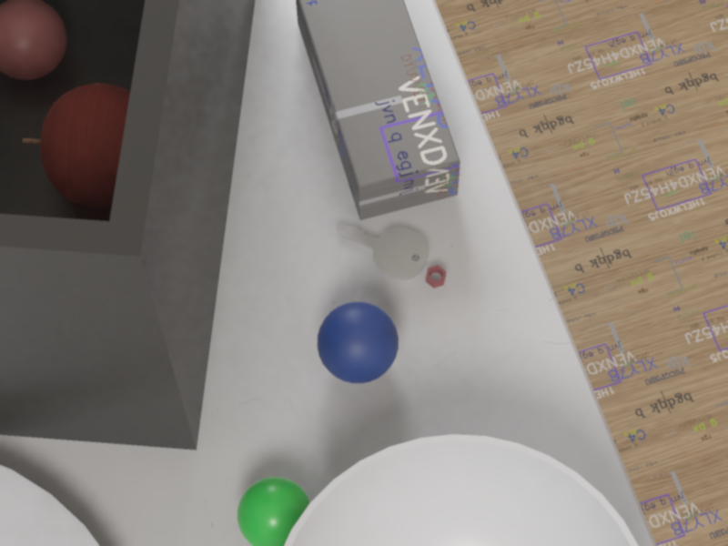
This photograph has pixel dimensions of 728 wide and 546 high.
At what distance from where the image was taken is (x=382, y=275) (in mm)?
915

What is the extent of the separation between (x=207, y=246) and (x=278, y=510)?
0.132 metres

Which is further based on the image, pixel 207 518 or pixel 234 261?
pixel 234 261

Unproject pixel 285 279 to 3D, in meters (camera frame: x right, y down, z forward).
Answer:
(-0.040, 0.003, 0.914)

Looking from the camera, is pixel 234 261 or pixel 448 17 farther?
pixel 448 17

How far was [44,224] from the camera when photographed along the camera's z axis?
0.683 m

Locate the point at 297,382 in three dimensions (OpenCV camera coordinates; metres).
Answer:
(-0.033, 0.054, 0.891)

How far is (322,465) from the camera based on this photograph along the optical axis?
0.873 meters

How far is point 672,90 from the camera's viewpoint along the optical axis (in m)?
1.838

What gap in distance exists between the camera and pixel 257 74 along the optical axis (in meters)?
0.965

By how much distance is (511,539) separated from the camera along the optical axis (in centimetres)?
84.1

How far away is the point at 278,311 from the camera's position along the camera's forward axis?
2.975 ft

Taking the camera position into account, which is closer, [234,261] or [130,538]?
[130,538]

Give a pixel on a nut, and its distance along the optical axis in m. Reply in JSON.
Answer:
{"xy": [435, 270], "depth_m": 0.912}

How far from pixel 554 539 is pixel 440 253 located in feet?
0.546

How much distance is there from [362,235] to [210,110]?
4.79 inches

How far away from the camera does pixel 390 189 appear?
90.5 centimetres

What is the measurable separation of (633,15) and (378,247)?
3.374 ft
